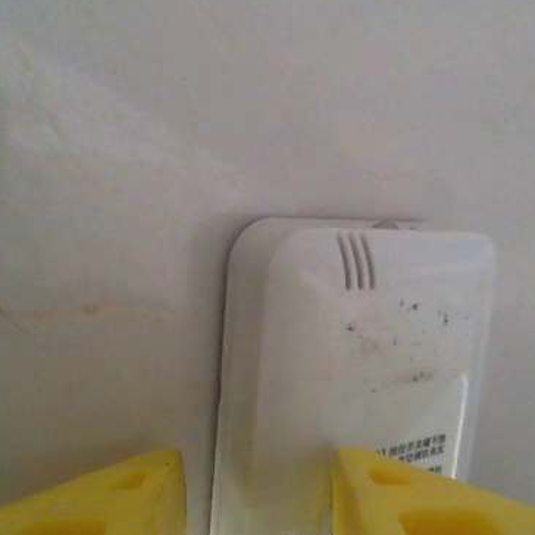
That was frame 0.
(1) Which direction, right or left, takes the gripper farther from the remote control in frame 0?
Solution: left
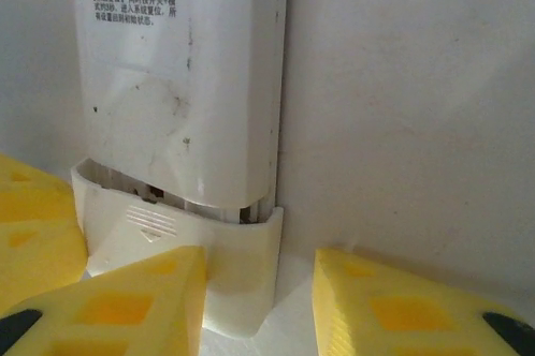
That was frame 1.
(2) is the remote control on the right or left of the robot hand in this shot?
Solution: left
